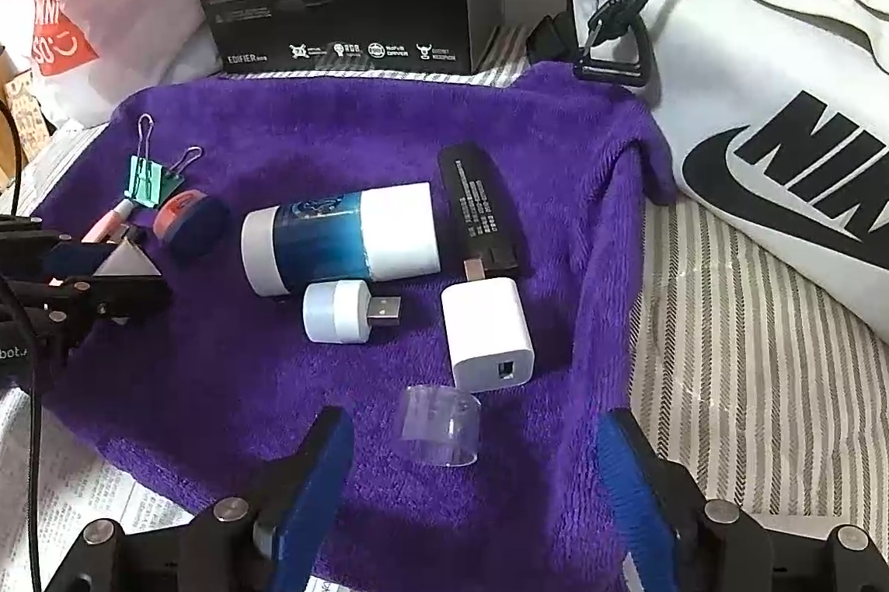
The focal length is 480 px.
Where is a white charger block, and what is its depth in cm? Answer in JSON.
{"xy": [486, 323], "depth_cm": 14.9}
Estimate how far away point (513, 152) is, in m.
0.22
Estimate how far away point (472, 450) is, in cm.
13.8
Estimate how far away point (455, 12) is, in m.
0.25
